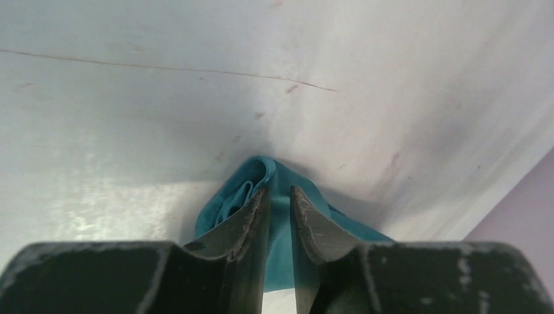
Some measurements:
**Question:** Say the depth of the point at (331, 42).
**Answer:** Somewhere near 127 mm.

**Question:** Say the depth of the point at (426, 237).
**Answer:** Somewhere near 479 mm.

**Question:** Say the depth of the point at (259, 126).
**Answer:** Somewhere near 134 mm.

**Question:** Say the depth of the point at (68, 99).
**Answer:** Somewhere near 87 mm.

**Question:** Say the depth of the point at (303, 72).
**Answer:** Somewhere near 129 mm.

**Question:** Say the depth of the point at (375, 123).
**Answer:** Somewhere near 185 mm.

